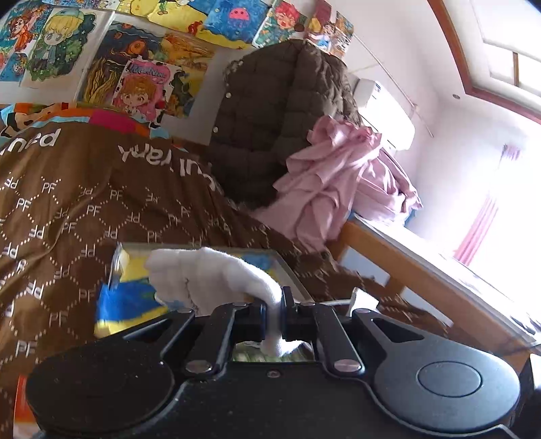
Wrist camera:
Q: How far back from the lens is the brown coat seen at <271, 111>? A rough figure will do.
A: 80 cm
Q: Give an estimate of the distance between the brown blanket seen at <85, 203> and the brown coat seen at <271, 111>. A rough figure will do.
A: 65 cm
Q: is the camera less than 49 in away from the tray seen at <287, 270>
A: yes
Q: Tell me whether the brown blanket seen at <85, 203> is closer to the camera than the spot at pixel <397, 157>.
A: yes
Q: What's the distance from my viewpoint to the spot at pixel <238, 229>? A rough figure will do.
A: 64 cm
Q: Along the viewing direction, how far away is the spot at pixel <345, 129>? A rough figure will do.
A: 69 cm
